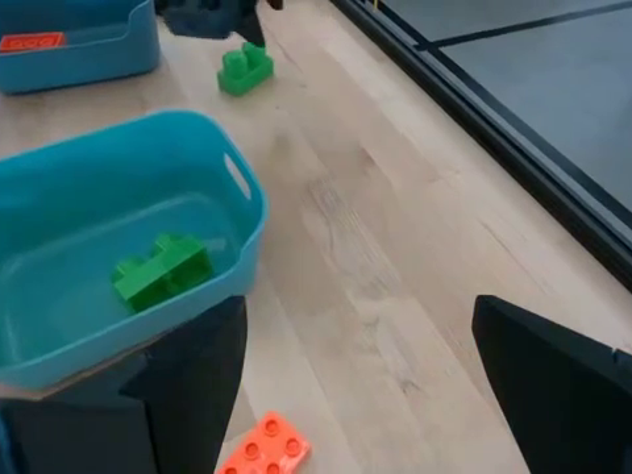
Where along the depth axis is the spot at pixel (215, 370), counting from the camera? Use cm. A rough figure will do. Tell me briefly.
Somewhere near 8 cm.
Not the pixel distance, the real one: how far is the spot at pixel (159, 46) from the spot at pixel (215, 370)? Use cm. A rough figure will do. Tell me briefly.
Roughly 55 cm in a straight line.
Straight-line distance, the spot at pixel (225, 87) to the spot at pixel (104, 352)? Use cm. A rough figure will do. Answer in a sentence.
I'd say 31 cm.
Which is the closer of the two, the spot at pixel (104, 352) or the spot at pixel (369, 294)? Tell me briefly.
the spot at pixel (104, 352)
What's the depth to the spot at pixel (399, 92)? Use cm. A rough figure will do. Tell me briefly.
49 cm or so.
